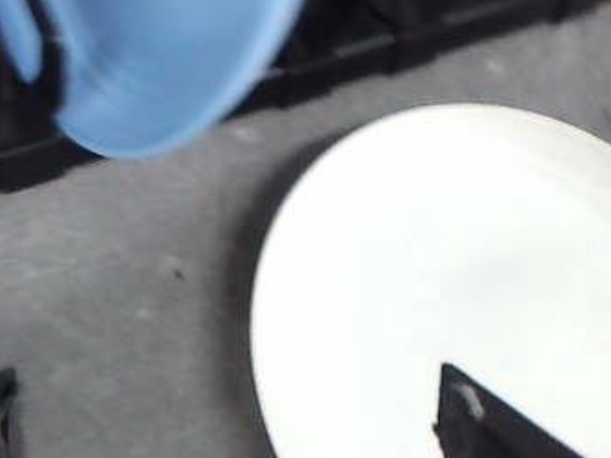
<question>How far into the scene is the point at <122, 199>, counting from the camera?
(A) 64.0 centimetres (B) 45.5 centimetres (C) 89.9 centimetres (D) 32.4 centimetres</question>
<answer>(D) 32.4 centimetres</answer>
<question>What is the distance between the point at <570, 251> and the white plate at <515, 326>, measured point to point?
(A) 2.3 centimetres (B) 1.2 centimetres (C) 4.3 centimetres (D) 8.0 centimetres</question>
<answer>(C) 4.3 centimetres</answer>
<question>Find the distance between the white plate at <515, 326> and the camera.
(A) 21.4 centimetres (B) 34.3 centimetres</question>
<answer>(B) 34.3 centimetres</answer>
